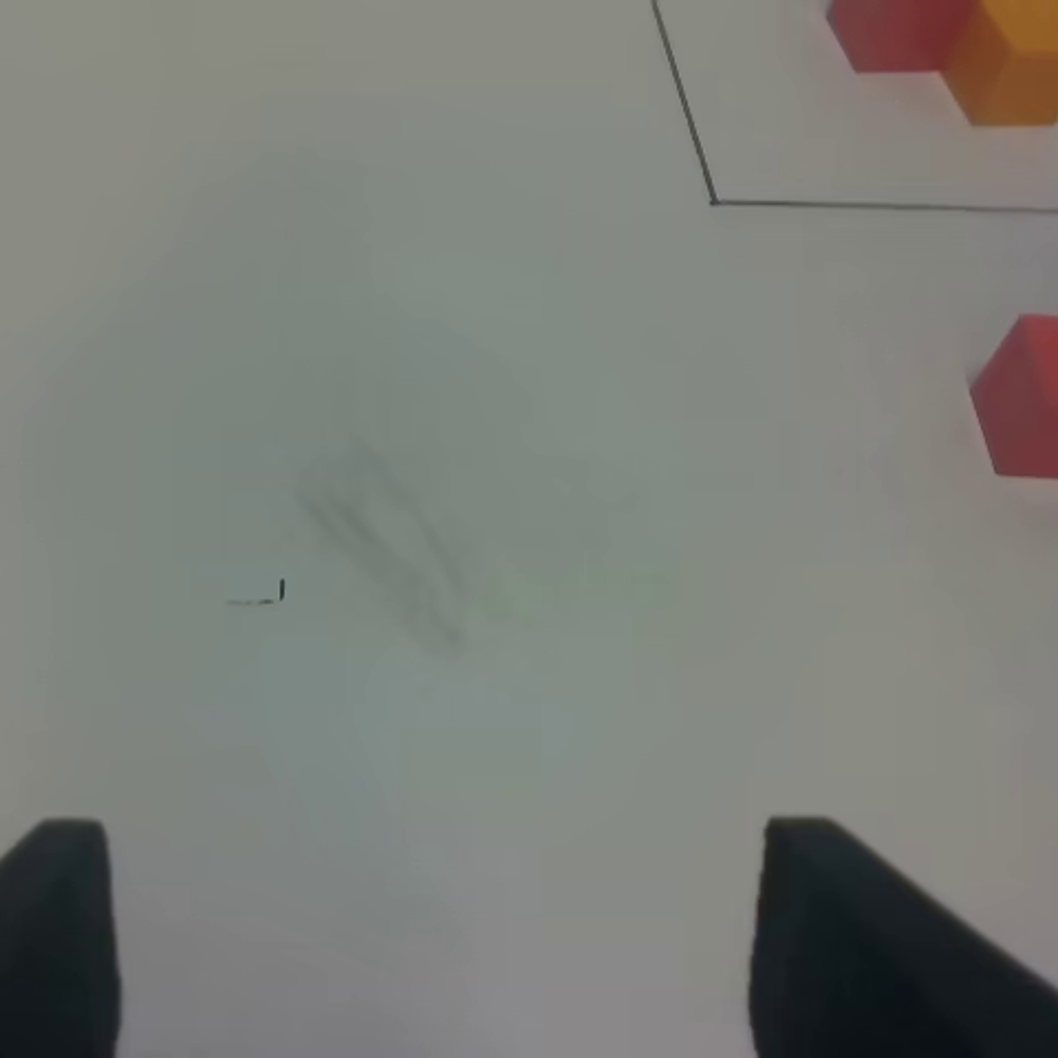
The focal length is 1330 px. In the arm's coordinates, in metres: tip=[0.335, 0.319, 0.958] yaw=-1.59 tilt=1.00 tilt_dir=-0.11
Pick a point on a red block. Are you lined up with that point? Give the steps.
Red block: at (1041, 395)
Going straight down, the gripper lands: below the picture
Gap right in the picture ≈ 0.246 m
Gap up in the picture ≈ 0.253 m
Picture right, in the arm's axes = (cos(yaw), sin(yaw)) = (cos(-1.59), sin(-1.59)) = (-0.019, -1.000)
Picture up, in the arm's axes = (-sin(yaw), cos(yaw)) = (1.000, -0.019)
Move = gap right · picture right + gap up · picture up = 0.246 · (-0.019, -1.000) + 0.253 · (1.000, -0.019) = (0.248, -0.251) m
Goal = tip + move = (0.335, 0.319) + (0.248, -0.251) = (0.583, 0.068) m
Distance to move = √(0.248² + (-0.251)²) = 0.353 m
Lined up (within 0.02 m)? 0.353 ≥ 0.02, so no
